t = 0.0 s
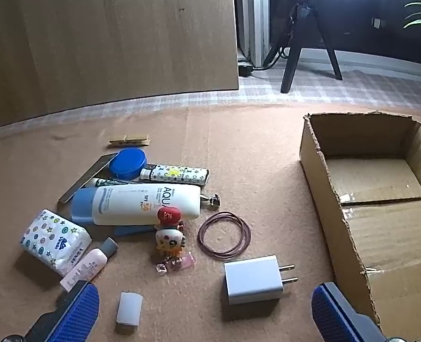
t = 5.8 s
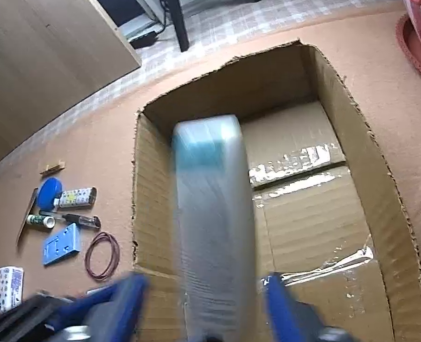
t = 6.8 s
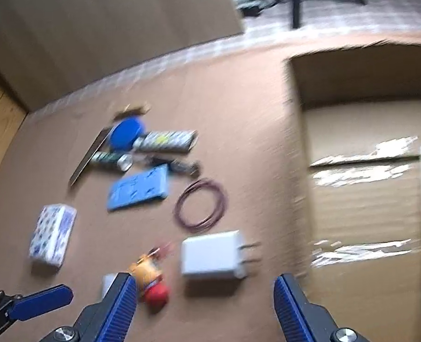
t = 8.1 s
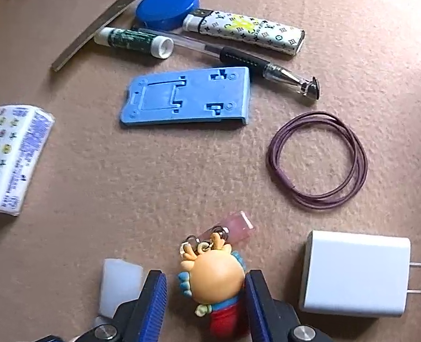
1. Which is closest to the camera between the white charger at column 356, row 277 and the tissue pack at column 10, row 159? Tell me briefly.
That's the white charger.
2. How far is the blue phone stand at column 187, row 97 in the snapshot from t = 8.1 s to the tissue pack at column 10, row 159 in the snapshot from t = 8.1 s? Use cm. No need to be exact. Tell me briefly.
The distance is about 12 centimetres.
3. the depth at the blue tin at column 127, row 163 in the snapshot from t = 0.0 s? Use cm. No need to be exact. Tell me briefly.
That's 36 centimetres.
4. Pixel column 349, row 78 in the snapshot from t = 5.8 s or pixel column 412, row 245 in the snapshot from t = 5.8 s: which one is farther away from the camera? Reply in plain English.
Pixel column 349, row 78 in the snapshot from t = 5.8 s, by depth.
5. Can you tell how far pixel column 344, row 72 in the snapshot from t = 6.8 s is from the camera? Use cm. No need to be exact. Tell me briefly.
That's 25 centimetres.
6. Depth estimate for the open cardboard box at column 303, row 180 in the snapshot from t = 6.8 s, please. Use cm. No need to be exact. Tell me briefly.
I'd estimate 19 centimetres.
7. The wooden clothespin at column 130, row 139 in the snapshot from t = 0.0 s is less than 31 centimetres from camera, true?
No
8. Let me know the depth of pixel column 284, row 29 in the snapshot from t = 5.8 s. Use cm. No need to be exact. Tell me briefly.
That's 33 centimetres.
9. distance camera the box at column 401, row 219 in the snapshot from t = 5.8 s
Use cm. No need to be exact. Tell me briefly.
Roughly 13 centimetres from the viewpoint.
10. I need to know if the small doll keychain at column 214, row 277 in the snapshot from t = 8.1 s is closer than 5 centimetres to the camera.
No
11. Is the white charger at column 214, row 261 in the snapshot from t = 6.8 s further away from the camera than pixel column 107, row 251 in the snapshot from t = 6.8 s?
No
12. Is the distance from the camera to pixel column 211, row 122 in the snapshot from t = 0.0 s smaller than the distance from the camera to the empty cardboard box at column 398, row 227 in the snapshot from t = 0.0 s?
No
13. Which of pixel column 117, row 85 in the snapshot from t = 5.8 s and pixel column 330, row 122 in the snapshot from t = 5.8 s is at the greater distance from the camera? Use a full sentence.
The more distant is pixel column 117, row 85 in the snapshot from t = 5.8 s.
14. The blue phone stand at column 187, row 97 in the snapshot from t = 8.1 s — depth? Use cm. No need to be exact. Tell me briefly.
The depth is 17 centimetres.
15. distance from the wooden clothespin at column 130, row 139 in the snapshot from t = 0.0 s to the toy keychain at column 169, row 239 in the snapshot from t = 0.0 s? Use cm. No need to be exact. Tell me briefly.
It's about 19 centimetres.
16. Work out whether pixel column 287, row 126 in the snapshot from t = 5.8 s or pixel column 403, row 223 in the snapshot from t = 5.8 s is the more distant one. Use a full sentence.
Pixel column 287, row 126 in the snapshot from t = 5.8 s is the farther one.
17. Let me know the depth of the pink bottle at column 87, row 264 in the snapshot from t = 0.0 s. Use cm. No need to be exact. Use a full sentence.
The camera is 25 centimetres from the pink bottle at column 87, row 264 in the snapshot from t = 0.0 s.
